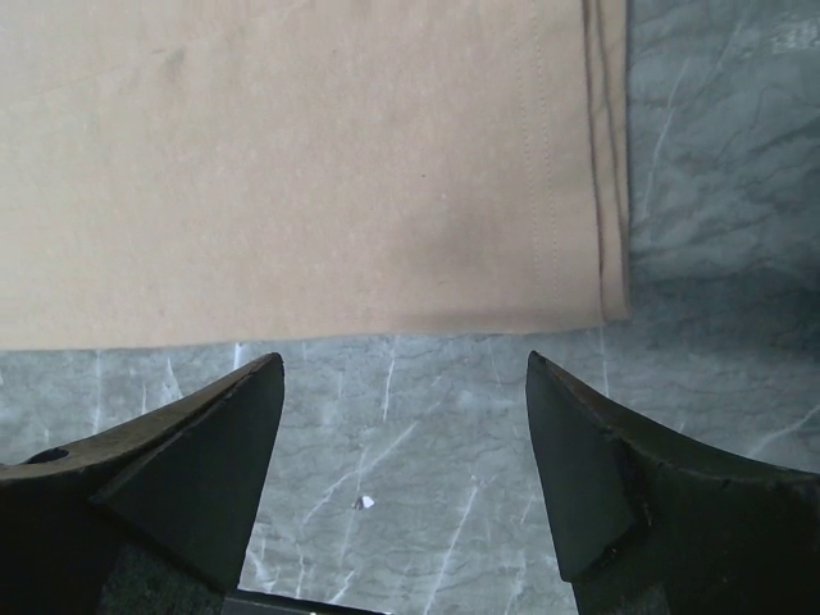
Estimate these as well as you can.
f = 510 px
How far to the side of the end effector does the tan cloth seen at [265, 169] lie? Tell me briefly.
It comes to 5.8 cm left.
Can you tell how far the tan cloth is from the camera? Tell me briefly.
Its depth is about 20.4 cm.
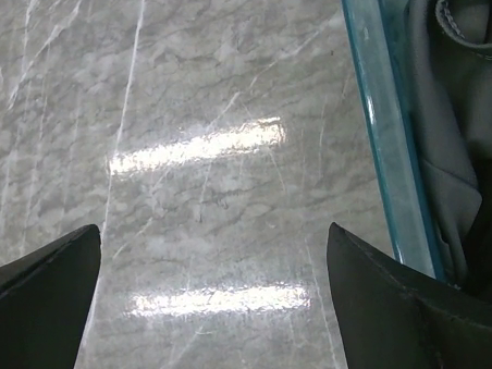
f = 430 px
How far to the side of the end effector does the cloth seen at [487, 5] lie? Tell me briefly.
It comes to 11.0 cm right.
Can you tell how far the cloth seen at [487, 5] is from the camera? Tell me briefly.
Its depth is about 17.0 cm.
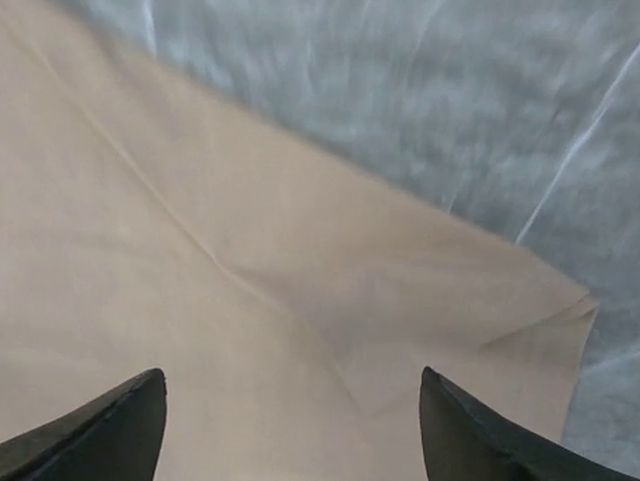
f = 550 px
How far to the side of the end effector does the tan cloth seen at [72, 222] lie? Tell me briefly.
It comes to 9.7 cm left.
Can you tell how far the tan cloth is from the camera? Tell me briefly.
Its depth is about 23.5 cm.
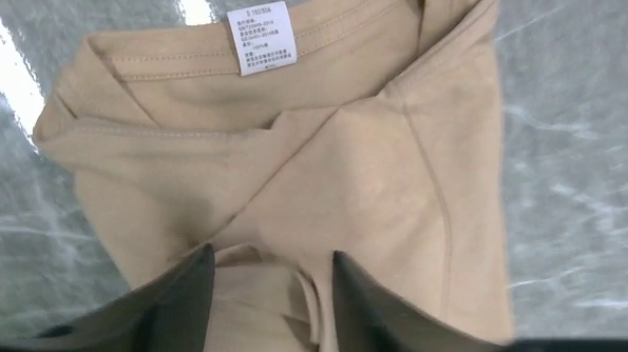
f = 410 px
How far to the side of the end effector does the tan cloth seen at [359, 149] lie? Tell me briefly.
It comes to 4.6 cm right.
Can you tell how far the tan cloth is from the camera? Tell me briefly.
Its depth is about 24.4 cm.
